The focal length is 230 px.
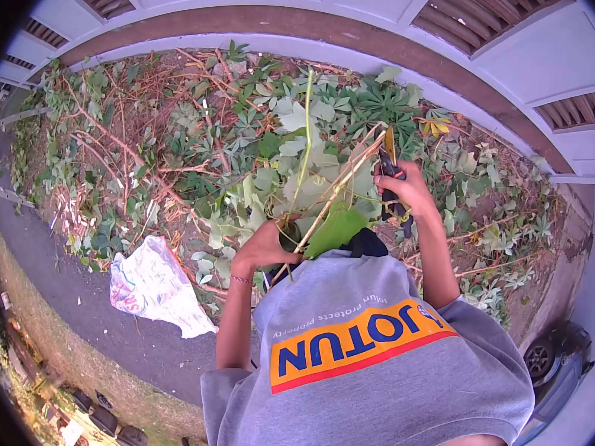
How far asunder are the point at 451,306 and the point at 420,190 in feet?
0.70

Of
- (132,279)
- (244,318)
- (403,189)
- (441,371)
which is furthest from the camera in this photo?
(132,279)

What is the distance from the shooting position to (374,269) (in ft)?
1.04

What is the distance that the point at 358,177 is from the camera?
36.2cm

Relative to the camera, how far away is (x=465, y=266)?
4.710ft

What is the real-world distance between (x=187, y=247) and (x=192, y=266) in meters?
0.13

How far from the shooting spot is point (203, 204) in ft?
4.10

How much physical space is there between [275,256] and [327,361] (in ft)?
0.79

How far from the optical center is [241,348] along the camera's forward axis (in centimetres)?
37.0

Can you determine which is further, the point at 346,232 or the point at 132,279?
the point at 132,279

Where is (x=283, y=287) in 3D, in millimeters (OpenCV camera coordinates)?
(-25, 110, 382)

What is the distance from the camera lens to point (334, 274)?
1.161 ft

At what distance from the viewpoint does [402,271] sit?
36.9 cm

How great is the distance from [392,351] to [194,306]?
57.22 inches

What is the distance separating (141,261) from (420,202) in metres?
1.61

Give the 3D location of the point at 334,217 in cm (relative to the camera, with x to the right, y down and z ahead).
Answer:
(6.0, -0.9, 37.1)

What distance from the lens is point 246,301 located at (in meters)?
0.40

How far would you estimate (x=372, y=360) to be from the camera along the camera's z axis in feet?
0.58

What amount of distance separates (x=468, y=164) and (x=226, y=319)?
5.616 ft

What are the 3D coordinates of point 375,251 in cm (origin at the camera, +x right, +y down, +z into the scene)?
(15.0, 5.6, 42.4)

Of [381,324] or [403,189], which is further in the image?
[403,189]

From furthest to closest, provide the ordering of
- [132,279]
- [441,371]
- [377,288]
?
[132,279]
[377,288]
[441,371]
